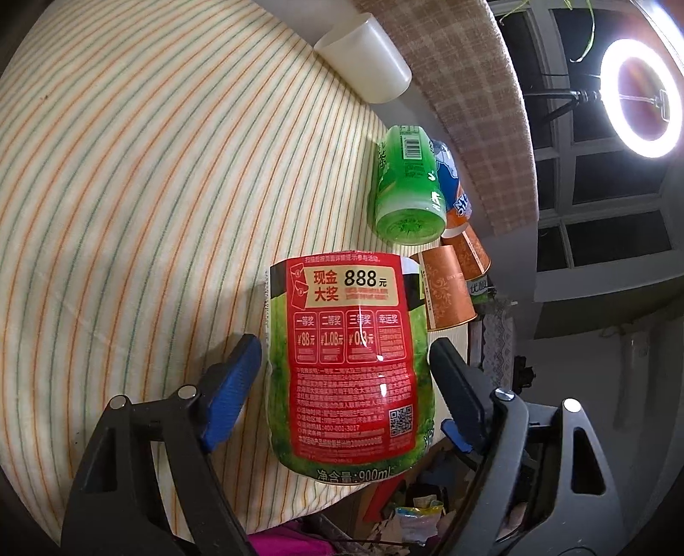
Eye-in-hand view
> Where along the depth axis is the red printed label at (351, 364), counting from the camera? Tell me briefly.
I'd estimate 8.7 cm.
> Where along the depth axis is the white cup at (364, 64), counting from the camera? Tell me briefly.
I'd estimate 20.0 cm.
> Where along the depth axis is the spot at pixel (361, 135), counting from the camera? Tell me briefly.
I'd estimate 24.7 cm.
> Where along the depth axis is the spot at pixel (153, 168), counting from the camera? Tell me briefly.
I'd estimate 9.3 cm.
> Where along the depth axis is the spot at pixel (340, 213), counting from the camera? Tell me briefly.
I'd estimate 20.4 cm.
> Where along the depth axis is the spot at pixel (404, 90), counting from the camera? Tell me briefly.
I'd estimate 23.5 cm.
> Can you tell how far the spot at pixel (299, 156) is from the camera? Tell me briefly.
17.4 cm, roughly.
